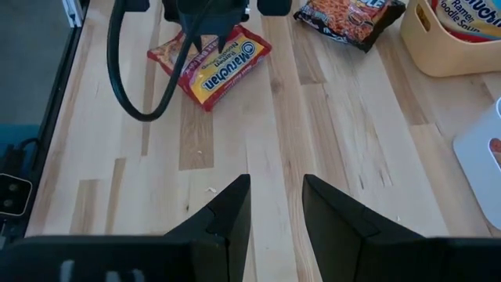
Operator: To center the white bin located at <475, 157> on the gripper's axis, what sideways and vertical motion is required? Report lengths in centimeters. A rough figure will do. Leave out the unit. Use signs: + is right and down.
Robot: [24, 6]
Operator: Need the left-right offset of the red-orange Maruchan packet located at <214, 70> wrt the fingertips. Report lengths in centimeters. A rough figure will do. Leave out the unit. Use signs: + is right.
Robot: -6
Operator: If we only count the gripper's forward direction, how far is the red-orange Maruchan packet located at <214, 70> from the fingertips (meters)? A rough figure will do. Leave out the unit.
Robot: 0.27
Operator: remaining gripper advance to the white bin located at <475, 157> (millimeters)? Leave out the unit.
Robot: 169
